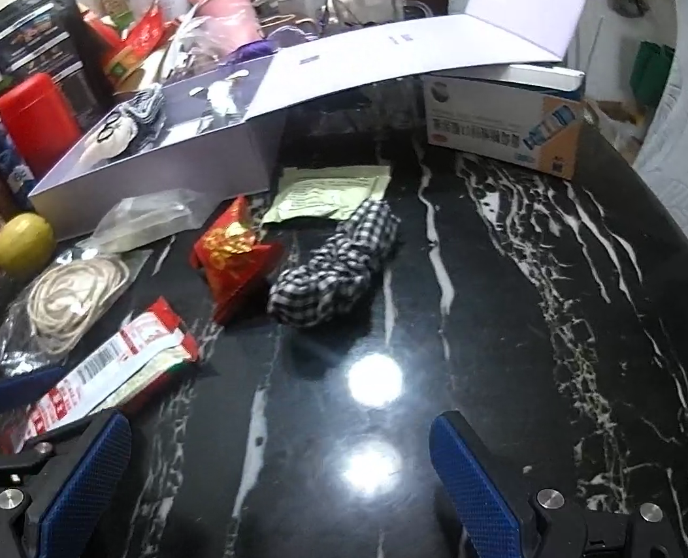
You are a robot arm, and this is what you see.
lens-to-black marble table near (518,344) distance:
16.9 cm.
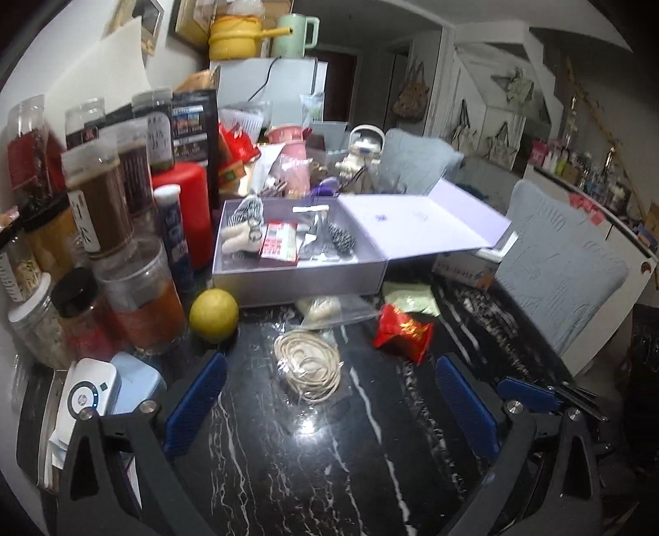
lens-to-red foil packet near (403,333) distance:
27.0 cm.
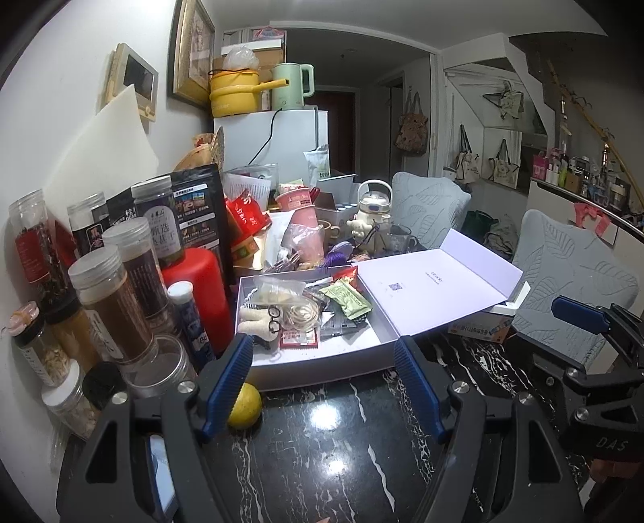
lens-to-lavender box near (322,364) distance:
29.7 cm.
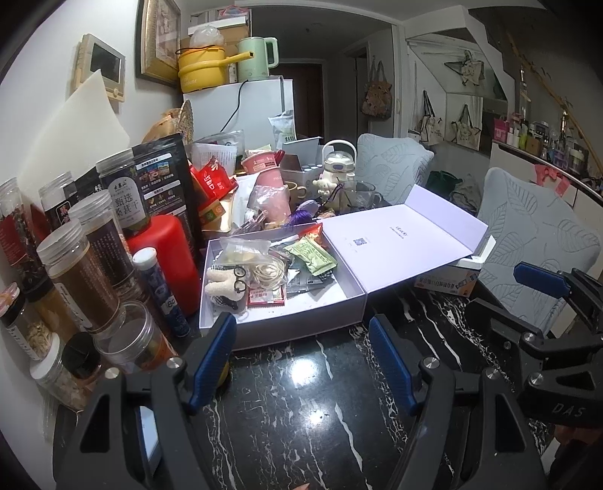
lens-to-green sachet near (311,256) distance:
37.9 cm.
